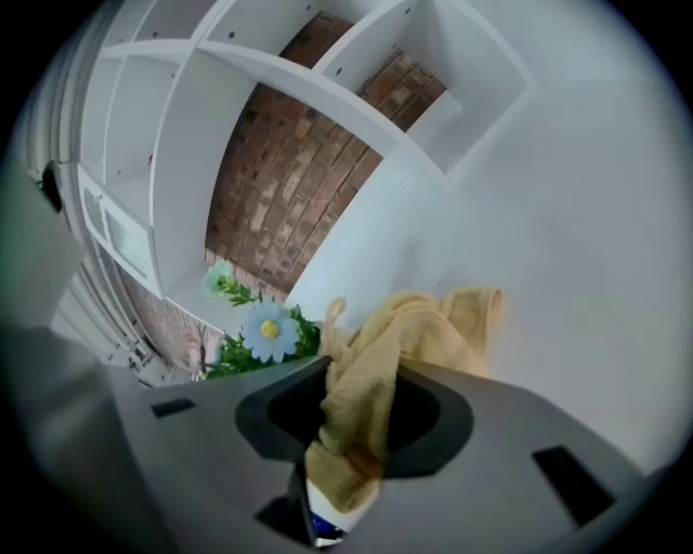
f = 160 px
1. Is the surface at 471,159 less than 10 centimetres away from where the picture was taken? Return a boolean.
False
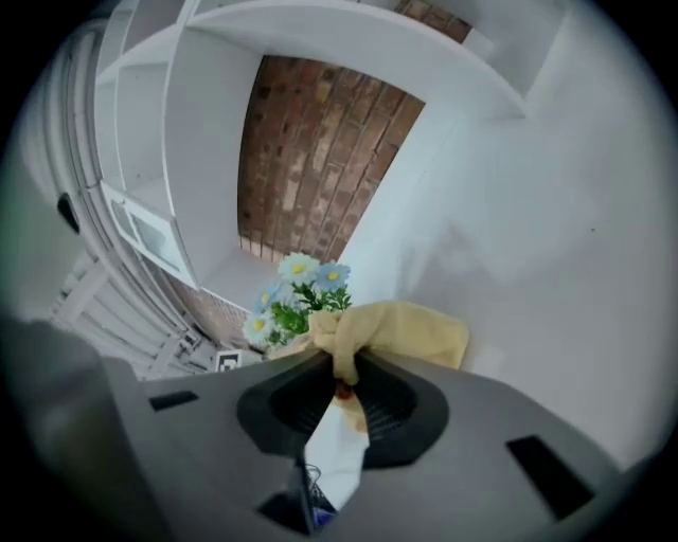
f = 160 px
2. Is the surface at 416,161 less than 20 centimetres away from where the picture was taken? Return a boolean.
False
